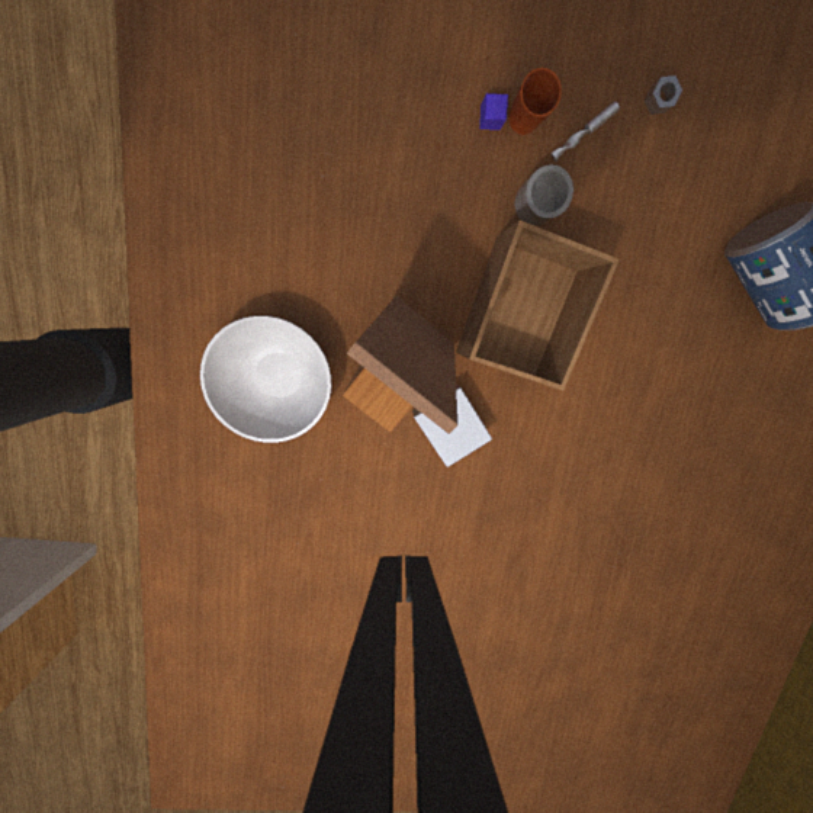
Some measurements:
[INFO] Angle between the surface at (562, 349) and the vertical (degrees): 0 deg
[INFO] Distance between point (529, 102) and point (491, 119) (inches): 2.0 inches
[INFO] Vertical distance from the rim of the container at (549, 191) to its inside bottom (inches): 1.1 inches
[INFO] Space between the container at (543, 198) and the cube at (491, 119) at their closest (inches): 2.2 inches
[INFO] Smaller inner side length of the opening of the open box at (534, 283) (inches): 3.7 inches
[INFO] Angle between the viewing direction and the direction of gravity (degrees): 14 deg
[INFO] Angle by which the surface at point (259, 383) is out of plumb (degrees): 86 deg
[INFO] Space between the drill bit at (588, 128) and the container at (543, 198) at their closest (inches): 0.6 inches
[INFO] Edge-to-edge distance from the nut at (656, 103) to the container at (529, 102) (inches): 4.2 inches
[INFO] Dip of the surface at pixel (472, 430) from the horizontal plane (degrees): 0 deg
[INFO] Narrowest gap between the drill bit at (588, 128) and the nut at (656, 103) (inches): 1.2 inches
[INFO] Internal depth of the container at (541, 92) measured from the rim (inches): 1.5 inches
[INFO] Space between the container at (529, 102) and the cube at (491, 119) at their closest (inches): 0.3 inches
